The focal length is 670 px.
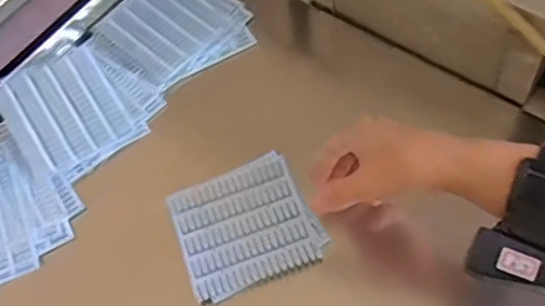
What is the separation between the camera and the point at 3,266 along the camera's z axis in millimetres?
596

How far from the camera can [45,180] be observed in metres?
0.629

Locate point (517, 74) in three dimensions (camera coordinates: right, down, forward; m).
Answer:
(0.222, -0.071, 0.599)

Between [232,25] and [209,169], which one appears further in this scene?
[209,169]

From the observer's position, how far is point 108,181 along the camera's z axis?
1.095 metres

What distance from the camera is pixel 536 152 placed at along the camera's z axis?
427mm

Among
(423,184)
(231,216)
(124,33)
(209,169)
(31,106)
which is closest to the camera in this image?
(423,184)

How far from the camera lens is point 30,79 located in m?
0.652

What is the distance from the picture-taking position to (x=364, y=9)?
0.676 metres

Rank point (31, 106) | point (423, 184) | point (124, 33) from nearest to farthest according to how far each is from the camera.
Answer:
point (423, 184), point (31, 106), point (124, 33)

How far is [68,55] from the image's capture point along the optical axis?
0.671 meters

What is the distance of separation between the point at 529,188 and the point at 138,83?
0.406m

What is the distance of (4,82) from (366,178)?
1.222 ft

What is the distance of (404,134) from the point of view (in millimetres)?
466

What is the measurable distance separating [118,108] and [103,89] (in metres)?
0.025

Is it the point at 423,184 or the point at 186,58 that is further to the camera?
the point at 186,58

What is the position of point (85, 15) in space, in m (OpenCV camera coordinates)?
(-0.200, -0.148, 0.718)

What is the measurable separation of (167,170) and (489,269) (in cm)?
78.9

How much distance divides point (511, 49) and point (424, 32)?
0.094 m

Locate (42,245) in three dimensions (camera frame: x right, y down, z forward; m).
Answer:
(-0.206, 0.083, 0.603)

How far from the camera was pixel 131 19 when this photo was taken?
71.7cm

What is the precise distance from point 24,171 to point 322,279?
0.513 meters
